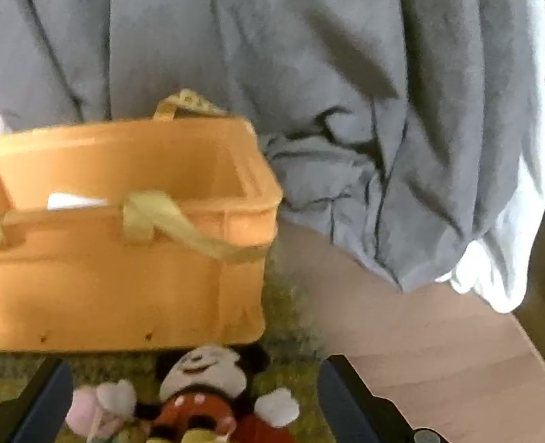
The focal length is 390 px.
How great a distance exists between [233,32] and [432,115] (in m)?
0.244

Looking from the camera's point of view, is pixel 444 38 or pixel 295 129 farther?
pixel 295 129

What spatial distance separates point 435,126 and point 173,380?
1.041 ft

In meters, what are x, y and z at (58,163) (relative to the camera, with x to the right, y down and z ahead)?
(-0.220, -0.065, 0.357)

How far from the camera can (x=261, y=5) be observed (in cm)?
36.8

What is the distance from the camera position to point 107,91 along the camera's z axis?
15.85 inches

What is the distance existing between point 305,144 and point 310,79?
3.54 inches

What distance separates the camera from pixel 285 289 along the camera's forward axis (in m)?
0.383

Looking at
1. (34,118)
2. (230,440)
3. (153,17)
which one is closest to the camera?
(230,440)

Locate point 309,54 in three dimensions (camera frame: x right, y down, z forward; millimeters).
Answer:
(47, -184, 400)

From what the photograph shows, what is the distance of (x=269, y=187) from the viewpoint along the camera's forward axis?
265 mm

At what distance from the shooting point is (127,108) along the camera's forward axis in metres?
0.403

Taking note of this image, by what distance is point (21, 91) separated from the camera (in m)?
0.359

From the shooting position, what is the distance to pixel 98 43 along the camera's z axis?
1.197ft

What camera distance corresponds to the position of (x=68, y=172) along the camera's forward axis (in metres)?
0.365

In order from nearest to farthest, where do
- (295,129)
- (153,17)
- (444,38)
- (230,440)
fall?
(230,440)
(444,38)
(153,17)
(295,129)

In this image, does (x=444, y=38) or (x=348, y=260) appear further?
(x=348, y=260)

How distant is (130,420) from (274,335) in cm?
15.5

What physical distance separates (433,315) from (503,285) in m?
0.110

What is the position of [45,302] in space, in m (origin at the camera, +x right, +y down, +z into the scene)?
(-0.175, 0.062, 0.260)

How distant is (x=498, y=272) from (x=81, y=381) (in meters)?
0.454

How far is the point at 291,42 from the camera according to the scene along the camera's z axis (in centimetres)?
38.9
